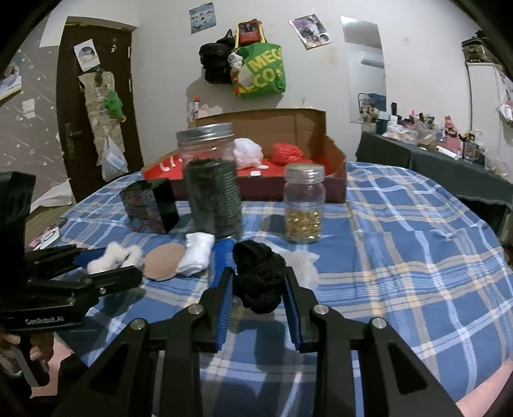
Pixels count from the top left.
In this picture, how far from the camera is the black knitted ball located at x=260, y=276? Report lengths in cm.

10.0 centimeters from the camera.

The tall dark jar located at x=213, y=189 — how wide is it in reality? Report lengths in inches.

Looks like 2.0 inches.

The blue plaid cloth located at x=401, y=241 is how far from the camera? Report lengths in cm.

I'd say 17.9 centimeters.

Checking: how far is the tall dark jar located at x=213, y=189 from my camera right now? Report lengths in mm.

That's 179 millimeters.

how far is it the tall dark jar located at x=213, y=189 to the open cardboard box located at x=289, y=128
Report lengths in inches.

They're about 14.8 inches apart.

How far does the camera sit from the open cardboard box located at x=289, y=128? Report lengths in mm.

464 millimeters, roughly.

